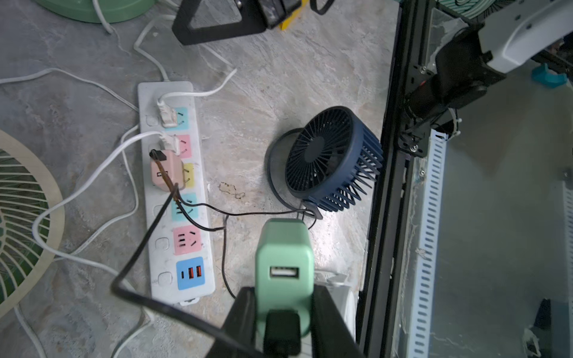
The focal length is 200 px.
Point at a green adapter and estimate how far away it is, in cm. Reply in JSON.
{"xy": [285, 256], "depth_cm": 7.5}
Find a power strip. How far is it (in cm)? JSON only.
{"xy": [180, 245], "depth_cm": 27.1}
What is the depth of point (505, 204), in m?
0.431
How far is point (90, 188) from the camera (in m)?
0.286
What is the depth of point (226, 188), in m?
0.325
